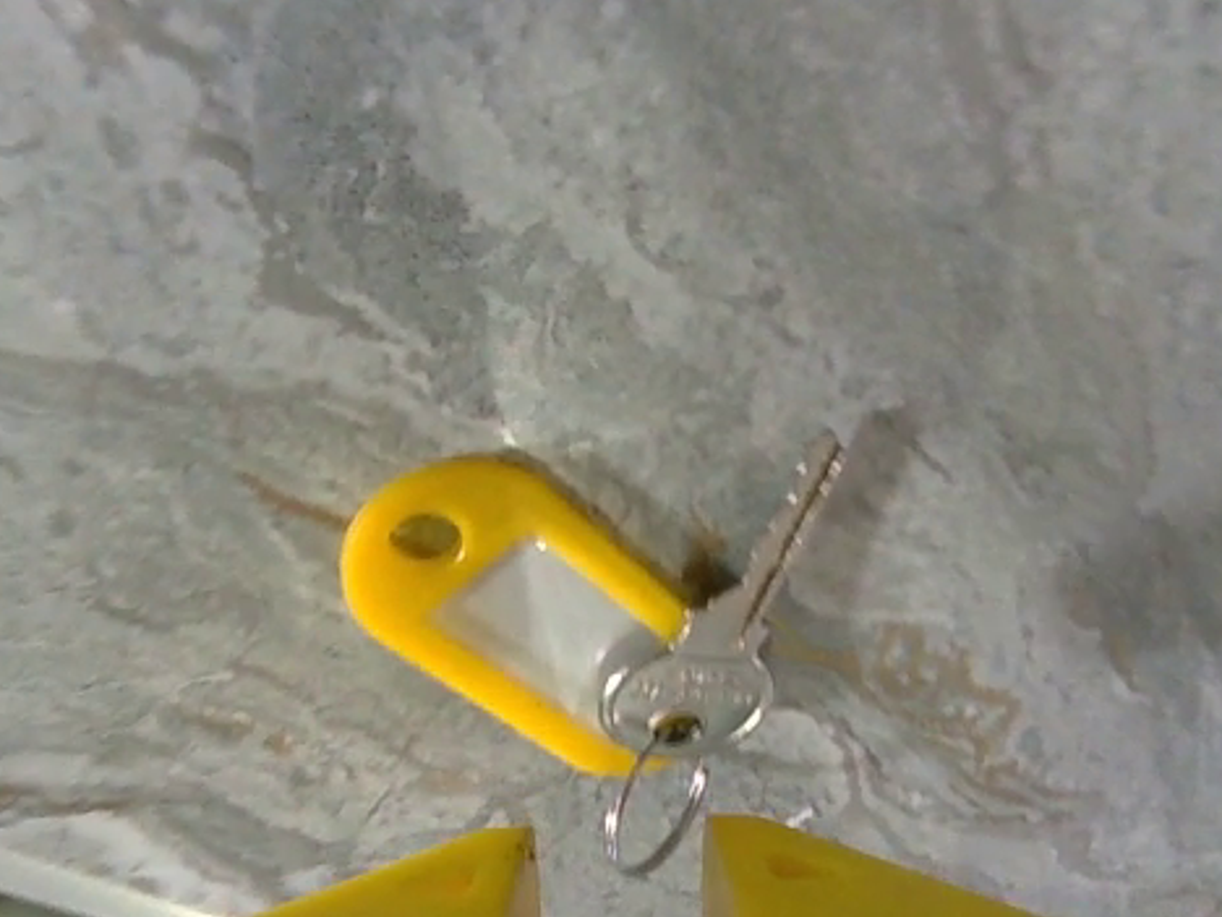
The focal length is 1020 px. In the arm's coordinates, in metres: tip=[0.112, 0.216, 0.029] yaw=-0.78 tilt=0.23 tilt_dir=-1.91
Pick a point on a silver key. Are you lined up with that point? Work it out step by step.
Silver key: pixel (753, 591)
Where the gripper would land: (603, 716)
Gap right in the image ≈ 0.015 m
Gap up in the image ≈ 0.015 m
Image right, in the arm's axes = (cos(yaw), sin(yaw)) = (cos(-0.78), sin(-0.78)) = (0.711, -0.703)
Image up, in the arm's axes = (-sin(yaw), cos(yaw)) = (0.703, 0.711)
Move = gap right × image right + gap up × image up = 0.015 × (0.711, -0.703) + 0.015 × (0.703, 0.711) = (0.021, 0.000) m
Goal = tip + move = (0.112, 0.216) + (0.021, 0.000) = (0.133, 0.216) m
Length of the move = √(0.021² + 0.000²) = 0.021 m
Lined up (within 0.02 m)? 0.021 ≥ 0.02, so no
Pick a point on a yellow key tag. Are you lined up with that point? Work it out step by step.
Yellow key tag: pixel (492, 602)
Where the gripper would land: (603, 716)
Gap right in the image ≈ -0.011 m
Gap up in the image ≈ 0.018 m
Image right, in the arm's axes = (cos(yaw), sin(yaw)) = (cos(-0.78), sin(-0.78)) = (0.711, -0.703)
Image up, in the arm's axes = (-sin(yaw), cos(yaw)) = (0.703, 0.711)
Move = gap right × image right + gap up × image up = -0.011 × (0.711, -0.703) + 0.018 × (0.703, 0.711) = (0.005, 0.021) m
Goal = tip + move = (0.112, 0.216) + (0.005, 0.021) = (0.117, 0.237) m
Length of the move = √(0.005² + 0.021²) = 0.022 m
Lined up (within 0.02 m)? 0.022 ≥ 0.02, so no
